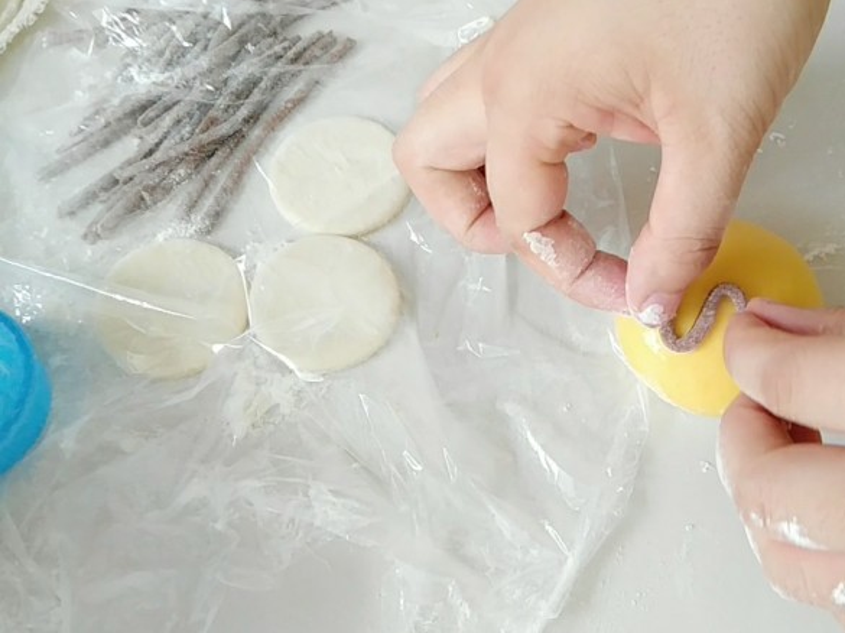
Question: Along the viewing direction, how far away is the white dough disc at (172, 308)? No need to be exact.
Answer: 17 inches

Question: Is the white dough disc at (172, 308) small enough across to fit a 3 inches opening? True or false?
Answer: true

